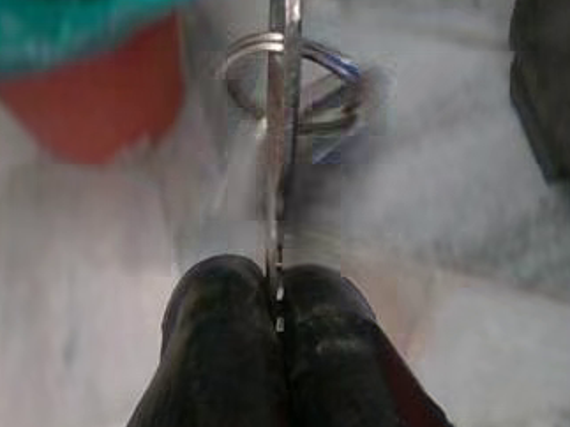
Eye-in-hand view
Does the spot at <532, 46> or the spot at <113, 20> sit farther from the camera?
the spot at <532, 46>
How far off is the spot at <30, 23> from whoever took this picture?
approximately 22.2 inches
Is the spot at <562, 143> farther from the camera than the spot at <495, 46>?
no
Guess how far the spot at <353, 207> is from the lens.
approximately 30.9 inches
